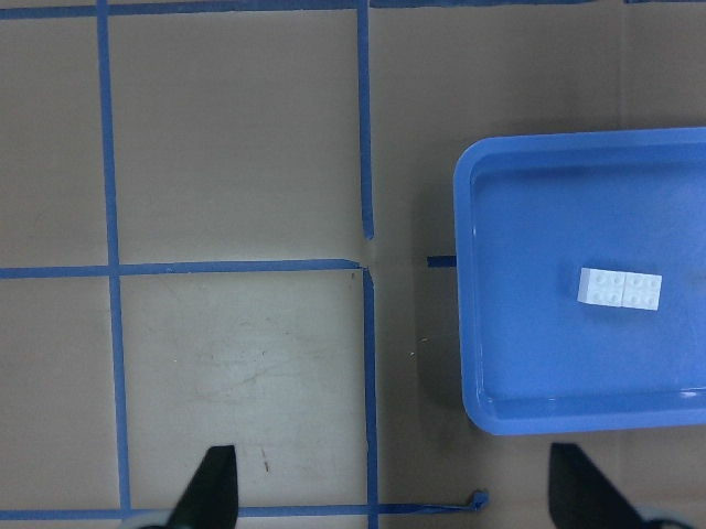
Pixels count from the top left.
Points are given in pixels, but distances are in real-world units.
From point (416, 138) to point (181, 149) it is 218 mm.
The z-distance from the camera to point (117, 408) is 487 mm.
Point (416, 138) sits 474 mm from the camera.
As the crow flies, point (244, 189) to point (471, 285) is 226 mm.
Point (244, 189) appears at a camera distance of 477 mm.
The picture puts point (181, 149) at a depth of 475 mm.
